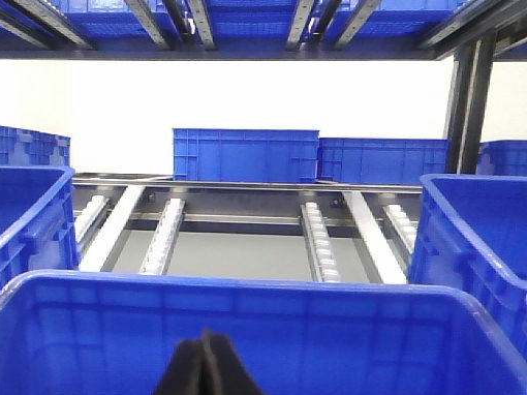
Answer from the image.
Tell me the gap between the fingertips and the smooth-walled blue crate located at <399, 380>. 17.2in
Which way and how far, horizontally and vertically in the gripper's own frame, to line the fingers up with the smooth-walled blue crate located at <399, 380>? right 7.7in / down 9.1in
